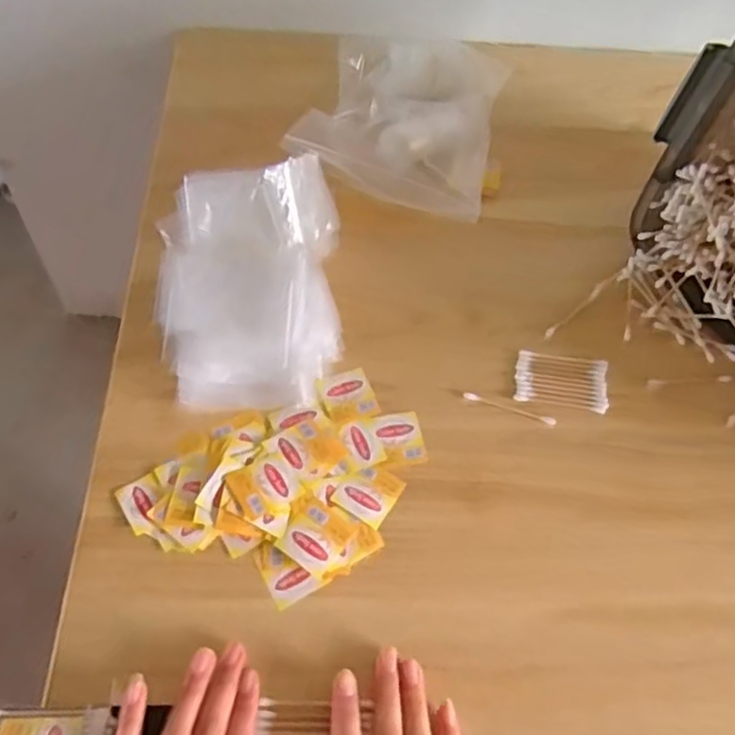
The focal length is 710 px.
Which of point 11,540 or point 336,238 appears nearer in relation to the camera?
point 336,238

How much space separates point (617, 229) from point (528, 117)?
0.16m

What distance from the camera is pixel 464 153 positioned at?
2.125 ft

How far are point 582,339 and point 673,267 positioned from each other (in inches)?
3.87

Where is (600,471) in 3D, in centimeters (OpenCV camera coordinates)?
(17.1, 7.6, 51.9)

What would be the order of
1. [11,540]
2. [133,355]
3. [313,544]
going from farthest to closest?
[11,540], [133,355], [313,544]

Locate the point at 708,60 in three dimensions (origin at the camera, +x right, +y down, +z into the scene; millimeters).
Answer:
(261, -235, 532)

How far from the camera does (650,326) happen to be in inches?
23.17

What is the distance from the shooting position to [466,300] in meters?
0.60

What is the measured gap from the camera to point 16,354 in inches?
46.53

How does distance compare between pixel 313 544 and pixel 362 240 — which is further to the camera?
pixel 362 240

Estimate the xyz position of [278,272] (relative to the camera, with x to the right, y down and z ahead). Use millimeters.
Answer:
(-69, -73, 546)

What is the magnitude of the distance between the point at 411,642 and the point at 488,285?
29.9 centimetres

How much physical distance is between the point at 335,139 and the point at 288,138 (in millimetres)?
42

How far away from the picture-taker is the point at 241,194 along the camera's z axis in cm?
58.6

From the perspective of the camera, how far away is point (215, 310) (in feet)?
1.75

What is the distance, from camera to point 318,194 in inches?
22.56

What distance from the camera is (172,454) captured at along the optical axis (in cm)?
50.9

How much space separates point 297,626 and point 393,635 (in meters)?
0.06

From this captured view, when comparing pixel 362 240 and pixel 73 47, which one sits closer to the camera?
pixel 362 240

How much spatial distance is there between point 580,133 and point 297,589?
51.4 centimetres

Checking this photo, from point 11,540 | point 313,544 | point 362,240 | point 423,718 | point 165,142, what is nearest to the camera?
point 423,718

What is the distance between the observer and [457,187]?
637mm
